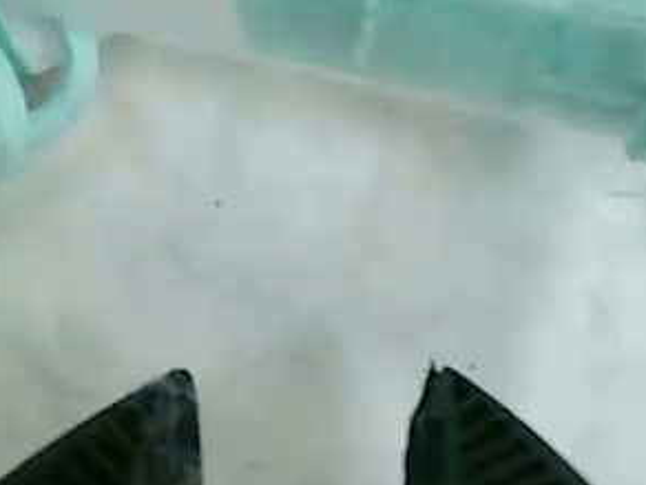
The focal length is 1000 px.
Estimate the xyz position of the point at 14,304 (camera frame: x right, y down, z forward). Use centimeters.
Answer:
(-5.1, 1.0, 16.1)

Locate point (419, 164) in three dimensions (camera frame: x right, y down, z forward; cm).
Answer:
(1.6, -1.3, 16.8)

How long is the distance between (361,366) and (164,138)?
0.050m

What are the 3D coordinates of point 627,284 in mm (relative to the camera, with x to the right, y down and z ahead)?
(47, 7, 162)

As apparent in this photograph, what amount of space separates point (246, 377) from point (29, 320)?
3.7 cm

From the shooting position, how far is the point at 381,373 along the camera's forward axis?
0.160m

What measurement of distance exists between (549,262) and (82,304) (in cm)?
7.5

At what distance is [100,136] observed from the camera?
0.554 feet

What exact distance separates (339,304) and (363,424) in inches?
0.76

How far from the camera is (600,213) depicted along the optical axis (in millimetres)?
165

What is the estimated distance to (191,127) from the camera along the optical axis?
0.555ft

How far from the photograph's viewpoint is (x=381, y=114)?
170 mm

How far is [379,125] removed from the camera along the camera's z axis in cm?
16.9

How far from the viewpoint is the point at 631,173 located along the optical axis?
6.53 inches

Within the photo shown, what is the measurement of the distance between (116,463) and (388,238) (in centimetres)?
6.7

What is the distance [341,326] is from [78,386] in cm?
4.3

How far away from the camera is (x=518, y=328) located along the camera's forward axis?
16.1 cm

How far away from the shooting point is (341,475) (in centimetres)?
15.6
